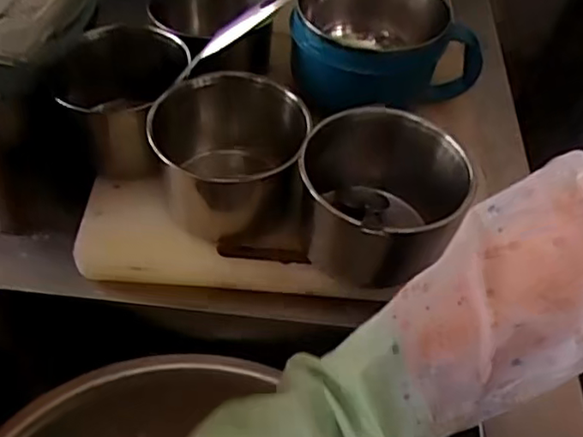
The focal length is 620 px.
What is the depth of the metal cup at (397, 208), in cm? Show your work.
Edges: (384, 106), (384, 288)
True span ≈ 14.1 cm
Span in pixels = 288 - 106 = 182 px
Depth = focal length * true span / span in pixels = 620 * 14.1 / 182 = 48.0 cm
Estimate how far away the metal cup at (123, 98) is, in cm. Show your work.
Edges: (119, 24), (119, 179)
True span ≈ 13.8 cm
Span in pixels = 179 - 24 = 155 px
Depth = focal length * true span / span in pixels = 620 * 13.8 / 155 = 55.2 cm
